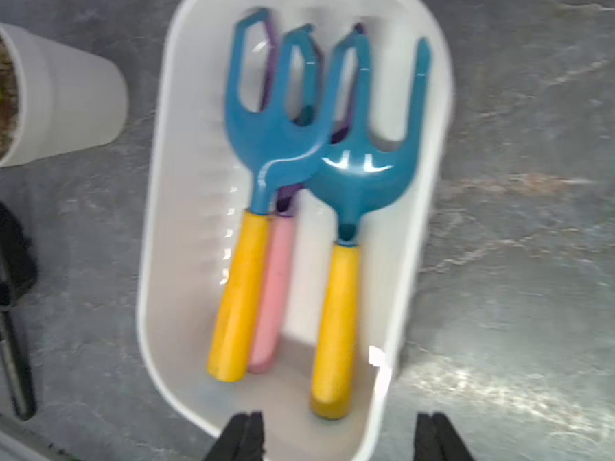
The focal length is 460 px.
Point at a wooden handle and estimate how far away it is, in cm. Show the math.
Location: (332, 371)
Opposite edges: (329, 418), (342, 245)
Size in the image = √((342 − 329)² + (418 − 245)²) = 173 px
Actual size ≈ 9.8 cm
Depth = focal length × actual size ÷ size in the image = 460 × 9.8 ÷ 173 = 26.1 cm
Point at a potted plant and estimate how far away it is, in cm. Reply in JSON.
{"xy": [25, 99], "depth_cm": 27.9}
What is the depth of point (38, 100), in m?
0.286
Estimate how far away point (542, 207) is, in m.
0.241
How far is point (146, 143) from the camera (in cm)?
35.7
